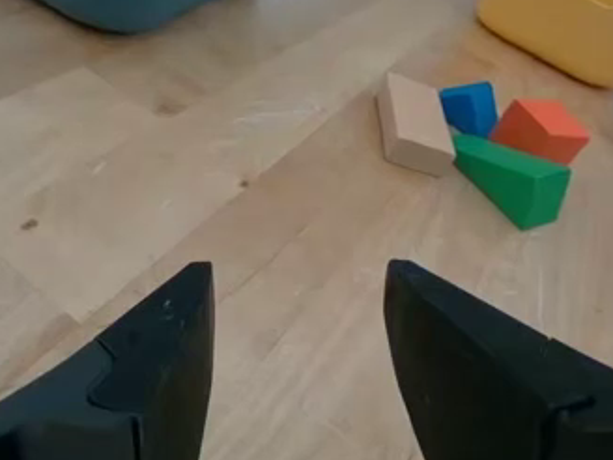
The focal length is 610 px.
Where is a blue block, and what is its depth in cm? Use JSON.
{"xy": [468, 101], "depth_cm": 31.7}
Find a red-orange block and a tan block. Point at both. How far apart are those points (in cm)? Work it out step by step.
Red-orange block: pixel (539, 128), depth ≈ 29.1 cm
Tan block: pixel (417, 144), depth ≈ 27.3 cm
Difference in the image plane ≈ 6.5 cm
Depth difference = 29.1 − 27.3 = 1.8 cm
Straight-line distance = √(difference in the image plane² + depth difference²) = √(6.5² + 1.8²) = 6.7 cm
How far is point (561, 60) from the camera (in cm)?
42.5
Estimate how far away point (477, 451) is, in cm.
7.3
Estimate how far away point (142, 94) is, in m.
0.259
